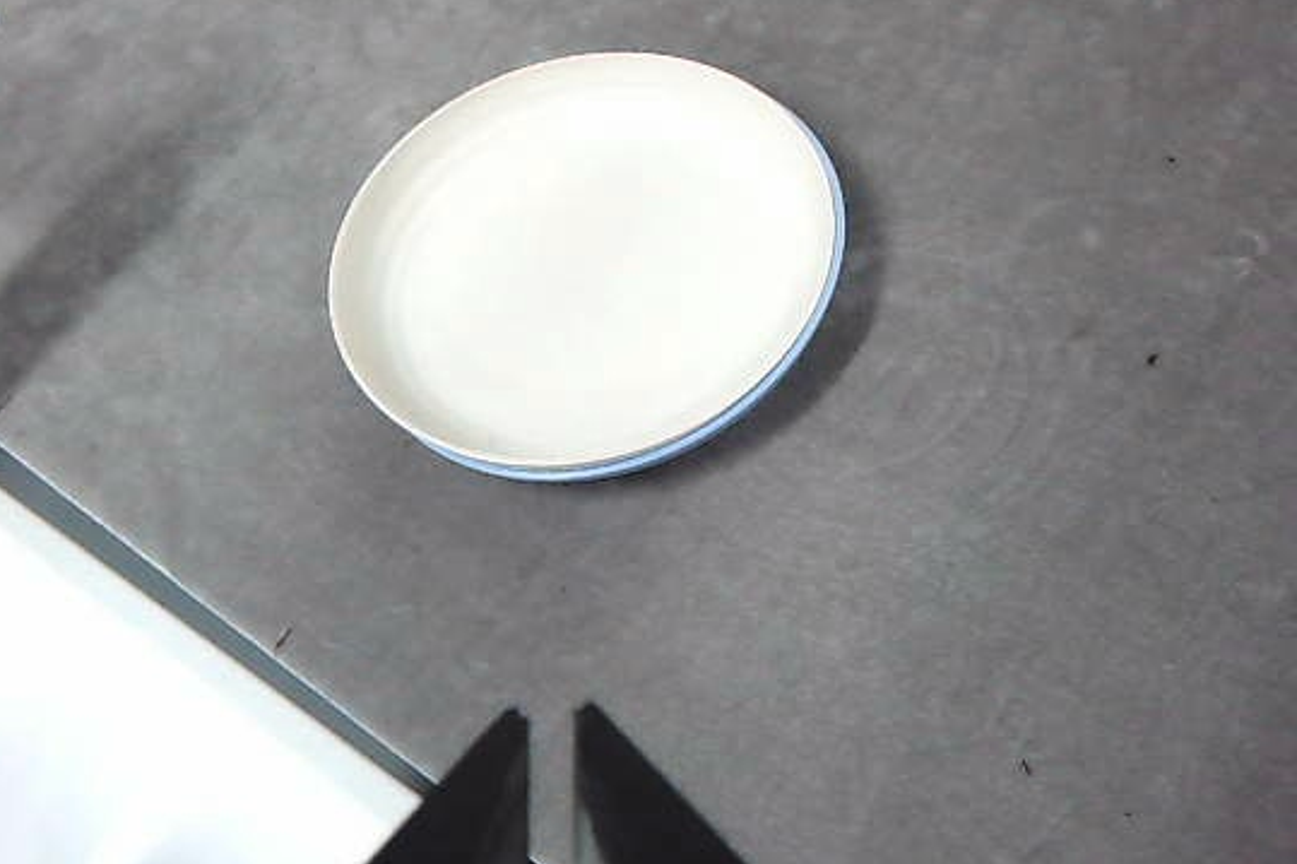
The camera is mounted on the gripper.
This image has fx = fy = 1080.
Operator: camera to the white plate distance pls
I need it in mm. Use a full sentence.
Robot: The white plate appears at a camera distance of 453 millimetres.
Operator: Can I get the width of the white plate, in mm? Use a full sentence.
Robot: The span of the white plate from edge to edge is 199 millimetres.
